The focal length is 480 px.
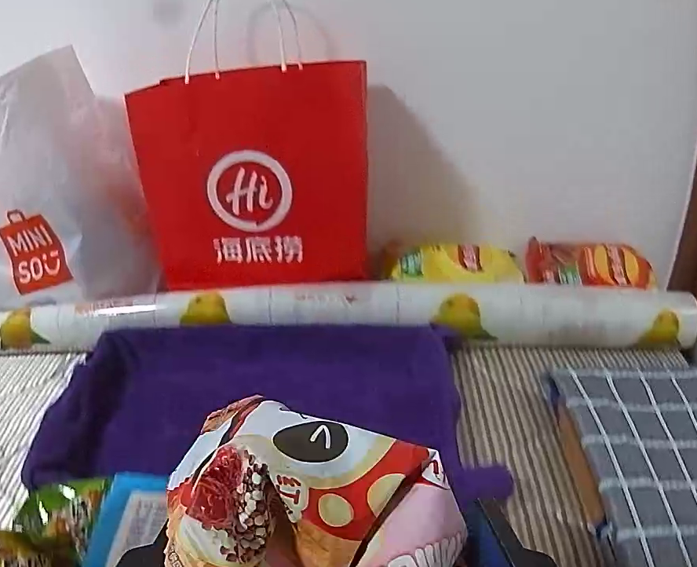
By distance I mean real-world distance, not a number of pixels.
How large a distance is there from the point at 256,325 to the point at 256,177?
0.477ft

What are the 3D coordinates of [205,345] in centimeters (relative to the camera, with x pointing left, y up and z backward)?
(14.3, -5.9, -46.6)

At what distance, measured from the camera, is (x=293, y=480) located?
83 millimetres

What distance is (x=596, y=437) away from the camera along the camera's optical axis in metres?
0.321

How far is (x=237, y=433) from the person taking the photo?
0.298ft

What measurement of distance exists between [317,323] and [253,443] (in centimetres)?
38.0

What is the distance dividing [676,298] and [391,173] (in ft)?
1.209

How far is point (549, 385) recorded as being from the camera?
0.413 metres

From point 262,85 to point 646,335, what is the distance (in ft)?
1.528

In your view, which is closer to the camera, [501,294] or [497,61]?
[501,294]

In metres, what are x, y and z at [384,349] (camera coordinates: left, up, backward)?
(-0.034, -0.062, -0.454)

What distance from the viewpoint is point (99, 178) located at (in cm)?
46.5

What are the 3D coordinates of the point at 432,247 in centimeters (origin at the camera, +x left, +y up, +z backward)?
(-9.7, 4.3, -56.2)

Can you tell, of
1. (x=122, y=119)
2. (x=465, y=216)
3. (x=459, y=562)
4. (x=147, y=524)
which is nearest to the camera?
(x=459, y=562)

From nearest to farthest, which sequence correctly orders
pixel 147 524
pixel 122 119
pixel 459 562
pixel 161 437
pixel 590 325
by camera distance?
pixel 459 562
pixel 147 524
pixel 161 437
pixel 590 325
pixel 122 119

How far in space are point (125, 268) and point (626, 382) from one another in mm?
532

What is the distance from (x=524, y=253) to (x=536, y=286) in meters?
0.158

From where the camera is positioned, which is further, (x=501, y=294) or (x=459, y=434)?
(x=501, y=294)

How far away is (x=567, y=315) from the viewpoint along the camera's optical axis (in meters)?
0.463

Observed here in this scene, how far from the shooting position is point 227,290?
1.549 ft

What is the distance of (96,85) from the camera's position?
0.517 m

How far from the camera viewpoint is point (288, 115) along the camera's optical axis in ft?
1.400

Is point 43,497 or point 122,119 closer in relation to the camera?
point 43,497
